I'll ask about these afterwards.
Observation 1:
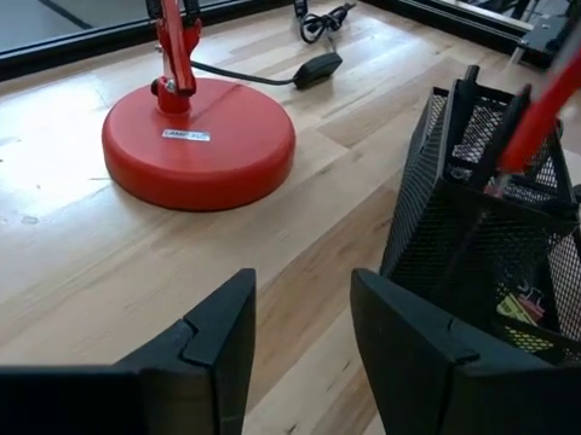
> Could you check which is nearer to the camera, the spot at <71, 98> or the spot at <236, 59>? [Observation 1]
The spot at <71, 98> is in front.
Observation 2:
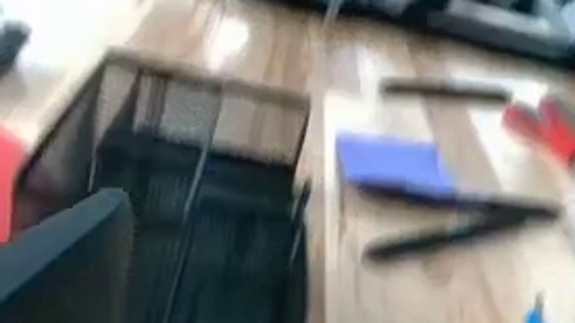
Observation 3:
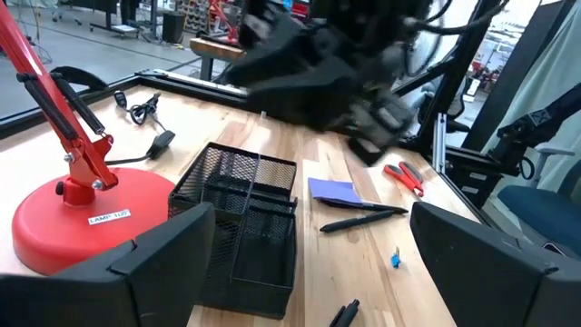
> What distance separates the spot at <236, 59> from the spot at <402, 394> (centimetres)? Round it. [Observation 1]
Around 44 cm.
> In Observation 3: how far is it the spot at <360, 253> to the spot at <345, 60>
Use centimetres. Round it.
approx 23 cm
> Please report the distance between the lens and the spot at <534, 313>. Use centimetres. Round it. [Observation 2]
Somewhere near 37 cm.
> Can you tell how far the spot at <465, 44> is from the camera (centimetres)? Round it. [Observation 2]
Roughly 74 cm.
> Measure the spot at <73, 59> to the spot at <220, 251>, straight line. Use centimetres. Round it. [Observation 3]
Around 347 cm, point to point.
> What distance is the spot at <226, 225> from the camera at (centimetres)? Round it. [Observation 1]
Roughly 27 cm from the viewpoint.
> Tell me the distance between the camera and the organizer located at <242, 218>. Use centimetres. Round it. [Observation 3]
It's 23 cm away.
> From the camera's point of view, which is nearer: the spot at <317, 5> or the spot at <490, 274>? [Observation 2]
The spot at <490, 274> is closer to the camera.
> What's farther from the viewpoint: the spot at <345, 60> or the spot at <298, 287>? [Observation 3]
The spot at <298, 287> is deeper.
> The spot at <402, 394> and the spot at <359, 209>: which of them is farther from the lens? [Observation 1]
The spot at <359, 209>, I'd say.
